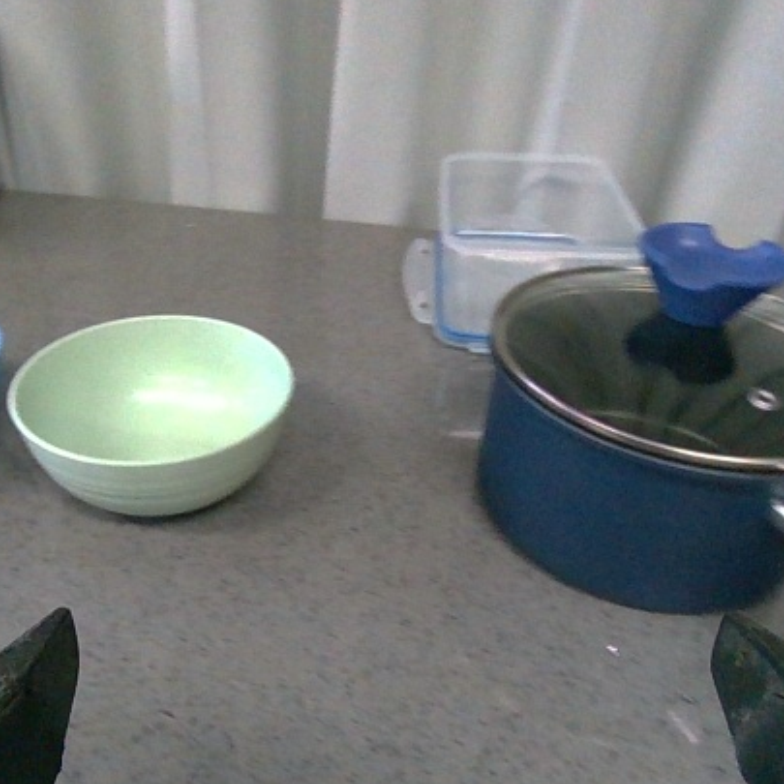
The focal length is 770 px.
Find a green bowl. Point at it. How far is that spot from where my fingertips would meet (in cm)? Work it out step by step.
Where the fingertips would meet: pixel (378, 631), depth ≈ 10.0 cm
Green bowl: pixel (151, 415), depth ≈ 42.8 cm
Forward = object depth - fingertip depth = 42.8 - 10.0 = 32.8 cm
Right of the fingertips ≈ -10.0 cm
Down from the fingertips ≈ -4.6 cm
Straight-line distance = √(forward² + right² + down²) = √(32.8² + (-10.0)² + (-4.6)²) = 34.6 cm
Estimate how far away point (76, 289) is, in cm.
58.4
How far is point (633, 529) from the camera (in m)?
0.307
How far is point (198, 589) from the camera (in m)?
0.340
